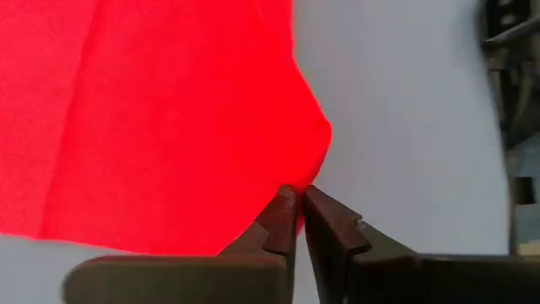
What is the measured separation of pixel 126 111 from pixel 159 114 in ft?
0.078

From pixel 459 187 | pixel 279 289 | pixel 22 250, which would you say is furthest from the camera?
pixel 459 187

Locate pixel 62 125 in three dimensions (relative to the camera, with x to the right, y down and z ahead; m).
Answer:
(-0.150, -0.021, 0.194)

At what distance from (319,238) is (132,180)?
0.165 metres

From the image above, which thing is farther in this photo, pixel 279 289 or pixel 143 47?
pixel 143 47

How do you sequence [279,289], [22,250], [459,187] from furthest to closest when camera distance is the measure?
1. [459,187]
2. [22,250]
3. [279,289]

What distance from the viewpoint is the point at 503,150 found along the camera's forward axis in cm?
26.6

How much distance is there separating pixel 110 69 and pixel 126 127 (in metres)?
0.046

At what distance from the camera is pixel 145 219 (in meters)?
0.197

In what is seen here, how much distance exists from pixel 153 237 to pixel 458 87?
12.06 inches

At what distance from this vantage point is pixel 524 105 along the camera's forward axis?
25.2 centimetres

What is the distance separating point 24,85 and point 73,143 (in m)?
0.053

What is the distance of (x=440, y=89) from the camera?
263mm

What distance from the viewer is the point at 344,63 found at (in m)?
0.249

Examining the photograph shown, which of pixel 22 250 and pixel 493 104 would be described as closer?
pixel 22 250

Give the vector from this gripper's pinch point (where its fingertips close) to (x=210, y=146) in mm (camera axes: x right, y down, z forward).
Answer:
(-57, -26, 100)

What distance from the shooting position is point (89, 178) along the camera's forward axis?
194mm

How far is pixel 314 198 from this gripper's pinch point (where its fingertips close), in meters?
0.020

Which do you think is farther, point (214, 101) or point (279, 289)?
point (214, 101)

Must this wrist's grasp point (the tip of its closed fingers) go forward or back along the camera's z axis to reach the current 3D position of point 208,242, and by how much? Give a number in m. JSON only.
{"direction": "forward", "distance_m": 0.092}

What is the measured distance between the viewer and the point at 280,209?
8.1cm

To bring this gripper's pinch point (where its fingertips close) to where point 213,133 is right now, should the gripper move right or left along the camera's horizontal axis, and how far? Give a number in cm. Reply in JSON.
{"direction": "left", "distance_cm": 5.5}

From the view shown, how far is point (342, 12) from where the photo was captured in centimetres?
25.6

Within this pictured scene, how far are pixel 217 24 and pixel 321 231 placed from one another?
194mm

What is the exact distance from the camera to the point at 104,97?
7.93 inches

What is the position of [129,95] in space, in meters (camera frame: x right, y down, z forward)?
(-0.107, -0.044, 0.204)

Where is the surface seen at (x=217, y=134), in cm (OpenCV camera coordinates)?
(-4.2, -1.6, 21.0)
